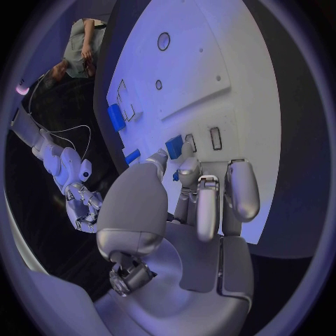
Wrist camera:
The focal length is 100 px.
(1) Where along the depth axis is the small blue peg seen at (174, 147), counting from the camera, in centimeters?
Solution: ~12.7cm.
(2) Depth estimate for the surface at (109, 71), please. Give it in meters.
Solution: ~0.191m.
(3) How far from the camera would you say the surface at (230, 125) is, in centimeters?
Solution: ~8.9cm.
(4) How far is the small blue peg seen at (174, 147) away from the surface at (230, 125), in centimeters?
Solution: ~7.4cm.
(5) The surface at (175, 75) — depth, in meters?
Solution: ~0.101m.
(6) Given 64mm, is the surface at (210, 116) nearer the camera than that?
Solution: No.
